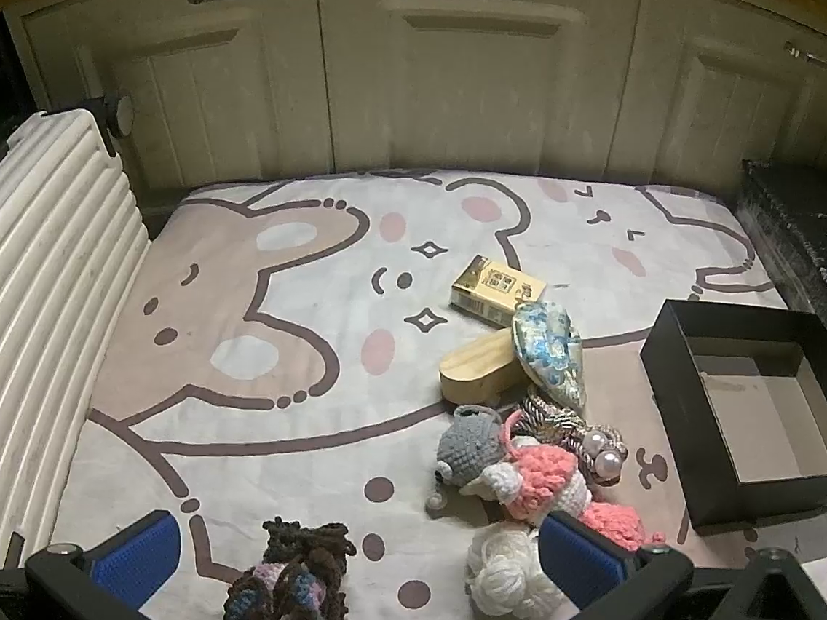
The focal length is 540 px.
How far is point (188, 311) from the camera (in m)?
0.524
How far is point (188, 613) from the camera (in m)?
0.345
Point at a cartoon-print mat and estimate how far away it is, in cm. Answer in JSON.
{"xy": [250, 410], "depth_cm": 44.5}
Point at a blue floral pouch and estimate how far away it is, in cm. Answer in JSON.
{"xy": [551, 351], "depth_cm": 37.9}
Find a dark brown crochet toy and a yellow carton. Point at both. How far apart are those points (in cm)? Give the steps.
Dark brown crochet toy: at (291, 589), depth ≈ 28.9 cm
Yellow carton: at (494, 288), depth ≈ 47.1 cm
Offset in the image plane ≈ 25.8 cm
Depth offset = 47.1 - 28.9 = 18.2 cm
Straight-line distance = sqrt(offset in the image plane^2 + depth offset^2) = sqrt(25.8^2 + 18.2^2) = 31.6 cm
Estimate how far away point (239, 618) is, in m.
0.299
